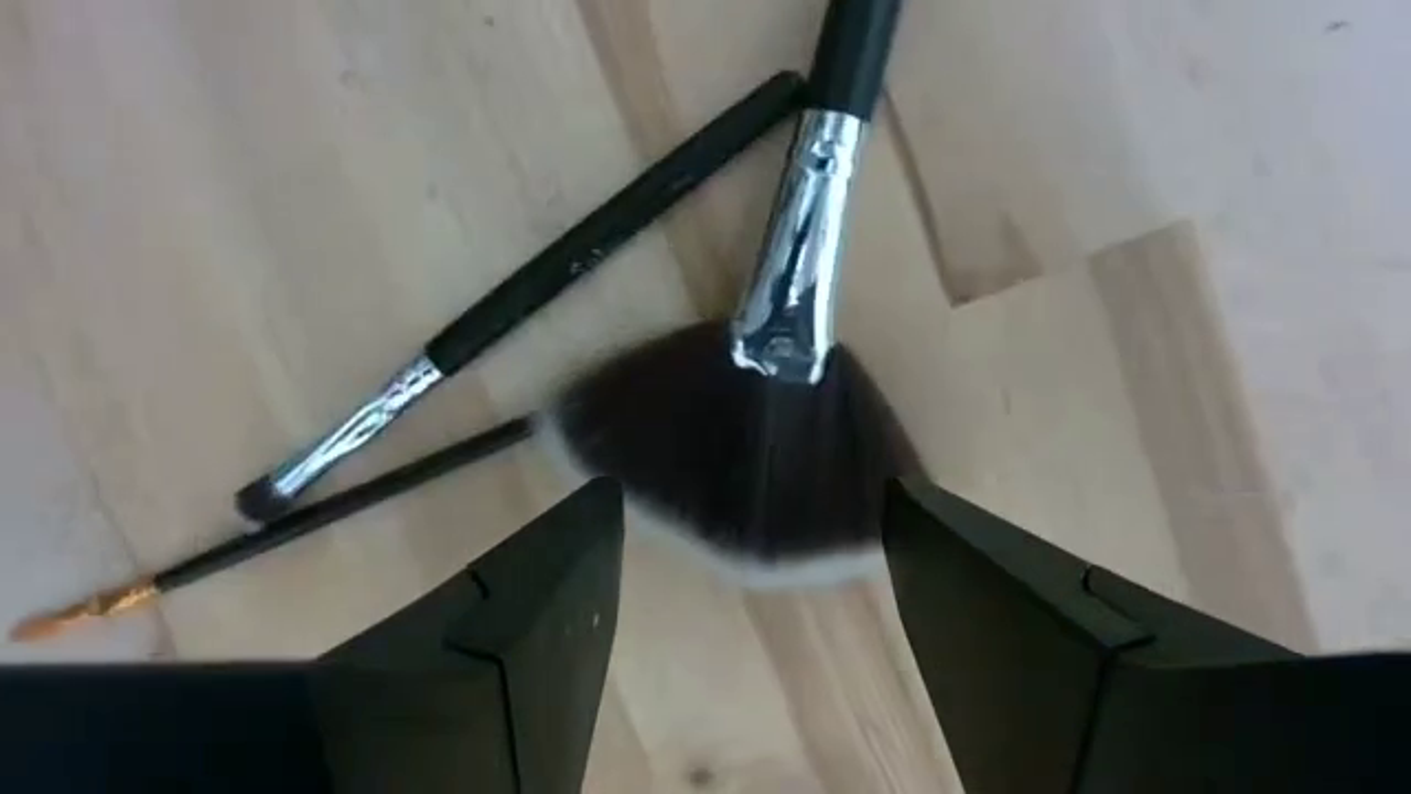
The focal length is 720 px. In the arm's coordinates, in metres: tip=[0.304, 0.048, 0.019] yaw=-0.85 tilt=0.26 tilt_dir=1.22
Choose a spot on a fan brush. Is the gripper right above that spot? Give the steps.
Fan brush: pixel (759, 451)
Where the gripper would land: (776, 475)
Offset right in the picture ≈ -0.003 m
Offset up in the picture ≈ 0.004 m
Picture right, in the arm's axes = (cos(yaw), sin(yaw)) = (cos(-0.85), sin(-0.85)) = (0.660, -0.751)
Picture up, in the arm's axes = (-sin(yaw), cos(yaw)) = (0.751, 0.660)
Move = offset right × picture right + offset up × picture up = -0.003 × (0.660, -0.751) + 0.004 × (0.751, 0.660) = (0.001, 0.005) m
Target = tip + move = (0.304, 0.048) + (0.001, 0.005) = (0.305, 0.053) m
Distance to move = √(0.001² + 0.005²) = 0.005 m
Lined up (within 0.02 m)? 0.005 < 0.02, so yes
